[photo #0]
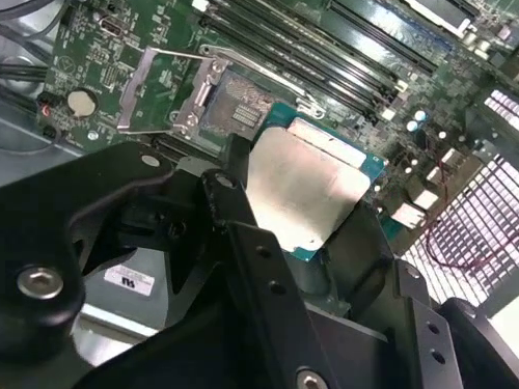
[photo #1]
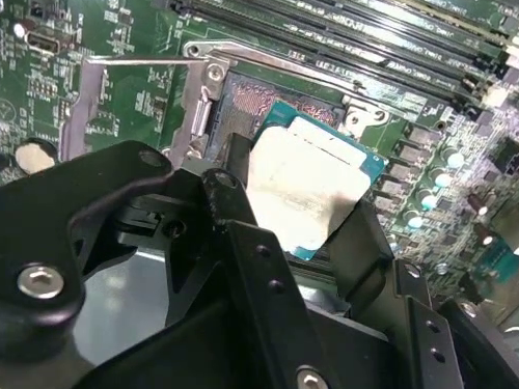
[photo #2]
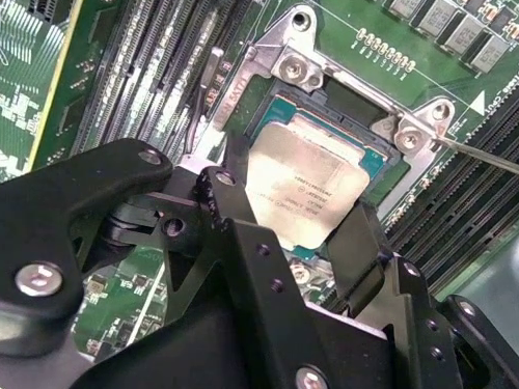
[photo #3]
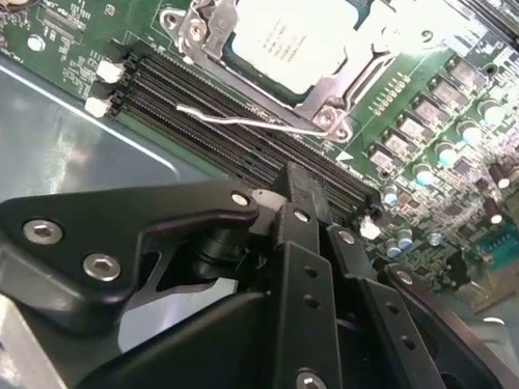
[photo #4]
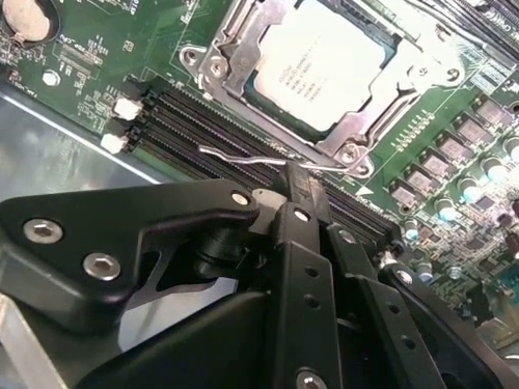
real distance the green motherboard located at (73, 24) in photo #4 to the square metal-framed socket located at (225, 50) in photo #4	6.9 cm
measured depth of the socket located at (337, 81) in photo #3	18.3 cm
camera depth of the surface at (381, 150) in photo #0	33.0 cm
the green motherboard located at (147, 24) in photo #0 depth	28.8 cm
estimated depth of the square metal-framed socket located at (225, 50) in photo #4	17.3 cm
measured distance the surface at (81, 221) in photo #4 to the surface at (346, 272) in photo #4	6.6 cm
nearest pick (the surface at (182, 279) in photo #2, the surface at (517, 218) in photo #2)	The surface at (182, 279) in photo #2
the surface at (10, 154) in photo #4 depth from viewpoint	19.5 cm
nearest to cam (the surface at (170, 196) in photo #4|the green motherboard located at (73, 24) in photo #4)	The surface at (170, 196) in photo #4
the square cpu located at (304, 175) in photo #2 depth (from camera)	14.5 cm
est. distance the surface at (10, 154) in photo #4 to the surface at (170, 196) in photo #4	13.6 cm
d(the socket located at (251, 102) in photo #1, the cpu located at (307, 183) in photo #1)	6.8 cm
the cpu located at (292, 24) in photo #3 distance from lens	17.1 cm
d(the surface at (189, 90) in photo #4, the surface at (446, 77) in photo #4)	11.2 cm
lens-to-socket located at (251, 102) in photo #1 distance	20.0 cm
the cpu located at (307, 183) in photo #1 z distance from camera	15.0 cm
